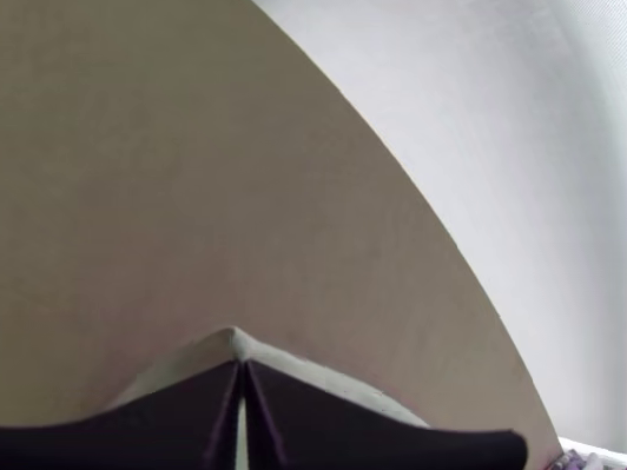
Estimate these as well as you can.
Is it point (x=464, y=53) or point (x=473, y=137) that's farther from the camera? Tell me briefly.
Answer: Looking at point (x=464, y=53) and point (x=473, y=137), the one further back is point (x=473, y=137).
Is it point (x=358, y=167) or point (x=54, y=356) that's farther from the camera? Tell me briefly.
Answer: Looking at point (x=358, y=167) and point (x=54, y=356), the one further back is point (x=358, y=167).
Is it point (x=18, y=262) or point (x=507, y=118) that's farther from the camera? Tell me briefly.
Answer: Looking at point (x=18, y=262) and point (x=507, y=118), the one further back is point (x=507, y=118).
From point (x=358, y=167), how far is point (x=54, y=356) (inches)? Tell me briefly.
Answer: The distance from point (x=358, y=167) to point (x=54, y=356) is 7.8 inches.
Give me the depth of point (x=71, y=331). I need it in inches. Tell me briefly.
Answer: Seen from the camera, point (x=71, y=331) lies at a depth of 5.7 inches.
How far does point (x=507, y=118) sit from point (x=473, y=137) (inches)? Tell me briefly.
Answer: Point (x=473, y=137) and point (x=507, y=118) sit about 1.6 inches from each other.
